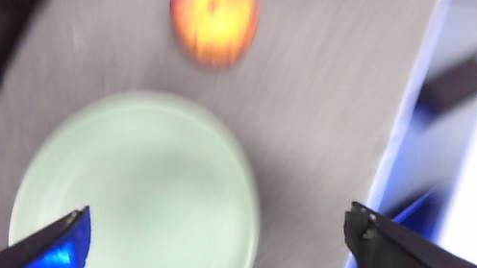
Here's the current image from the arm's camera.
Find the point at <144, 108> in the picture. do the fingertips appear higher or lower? Lower
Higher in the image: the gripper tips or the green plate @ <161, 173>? The green plate @ <161, 173>
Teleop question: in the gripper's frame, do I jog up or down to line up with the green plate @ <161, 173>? Down
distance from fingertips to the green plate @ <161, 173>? Roughly 23.8 centimetres
